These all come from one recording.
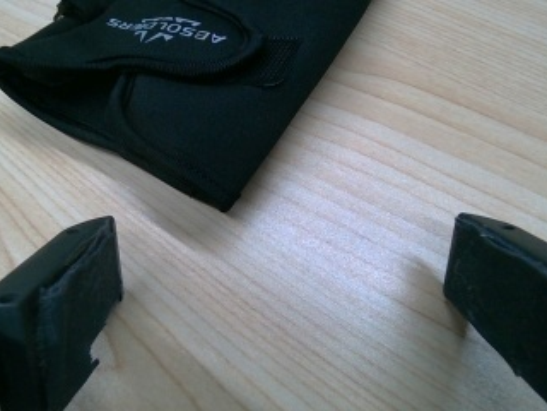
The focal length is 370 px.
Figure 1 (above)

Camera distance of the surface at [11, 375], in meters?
0.052 m

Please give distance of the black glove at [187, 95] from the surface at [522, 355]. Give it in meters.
0.097 m

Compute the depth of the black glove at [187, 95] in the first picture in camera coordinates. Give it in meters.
0.104 m

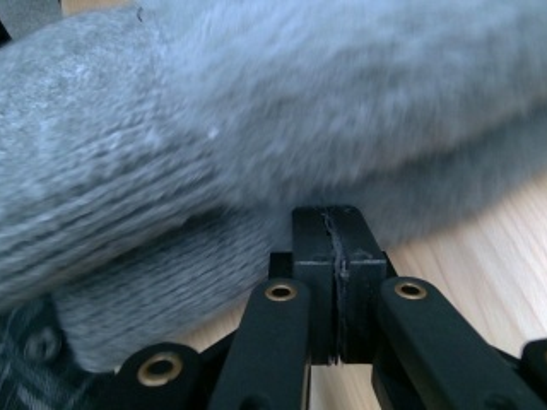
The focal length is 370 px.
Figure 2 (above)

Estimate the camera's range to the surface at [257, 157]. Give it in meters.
0.103 m

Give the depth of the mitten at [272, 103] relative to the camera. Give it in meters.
0.097 m

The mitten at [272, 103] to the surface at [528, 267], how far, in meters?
0.091 m

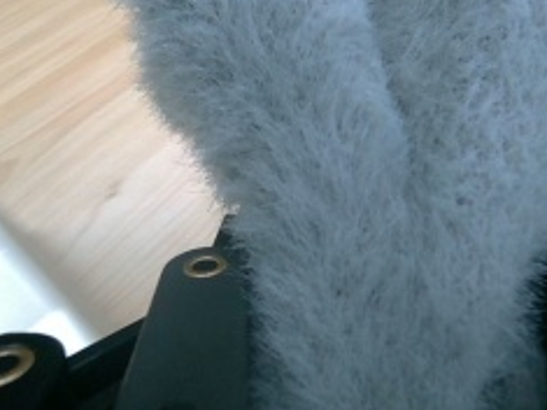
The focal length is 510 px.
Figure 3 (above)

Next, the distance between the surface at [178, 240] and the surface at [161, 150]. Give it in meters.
0.068 m

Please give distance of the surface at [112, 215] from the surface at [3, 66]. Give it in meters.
0.142 m

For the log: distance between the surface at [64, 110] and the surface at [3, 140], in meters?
0.043 m

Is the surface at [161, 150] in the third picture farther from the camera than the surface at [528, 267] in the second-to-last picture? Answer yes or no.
Yes

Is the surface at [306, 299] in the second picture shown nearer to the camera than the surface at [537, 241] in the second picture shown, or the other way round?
The surface at [306, 299] in the second picture shown

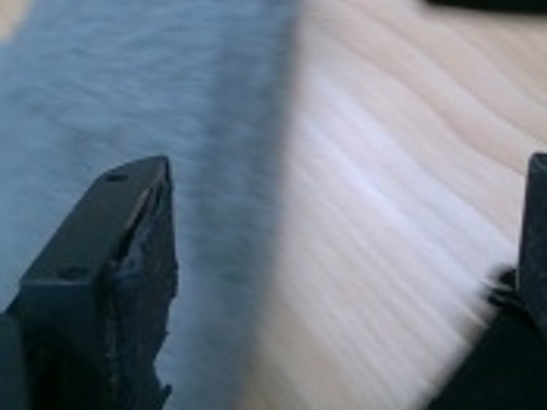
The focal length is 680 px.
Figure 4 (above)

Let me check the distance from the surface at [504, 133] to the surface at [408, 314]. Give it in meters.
0.063 m

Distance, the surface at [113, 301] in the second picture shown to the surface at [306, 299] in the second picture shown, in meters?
0.084 m

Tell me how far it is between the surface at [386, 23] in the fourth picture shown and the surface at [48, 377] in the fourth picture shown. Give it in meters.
0.172 m

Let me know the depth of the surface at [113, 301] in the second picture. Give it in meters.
0.123 m

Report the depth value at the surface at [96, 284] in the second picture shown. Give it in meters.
0.122 m

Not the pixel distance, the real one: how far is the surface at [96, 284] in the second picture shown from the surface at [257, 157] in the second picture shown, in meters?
0.068 m

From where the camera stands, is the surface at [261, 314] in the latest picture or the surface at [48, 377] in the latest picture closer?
The surface at [48, 377] in the latest picture

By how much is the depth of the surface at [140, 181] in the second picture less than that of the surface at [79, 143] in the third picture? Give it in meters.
0.267 m

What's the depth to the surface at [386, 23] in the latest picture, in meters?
0.213 m

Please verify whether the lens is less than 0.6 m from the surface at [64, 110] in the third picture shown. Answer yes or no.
Yes

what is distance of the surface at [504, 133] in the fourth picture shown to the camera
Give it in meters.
0.193 m

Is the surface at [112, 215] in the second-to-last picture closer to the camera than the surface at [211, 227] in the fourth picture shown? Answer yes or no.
No

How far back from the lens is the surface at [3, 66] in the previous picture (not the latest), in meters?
0.385 m

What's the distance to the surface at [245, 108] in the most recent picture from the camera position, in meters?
0.176 m

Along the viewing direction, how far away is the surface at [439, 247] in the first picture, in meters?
0.109 m

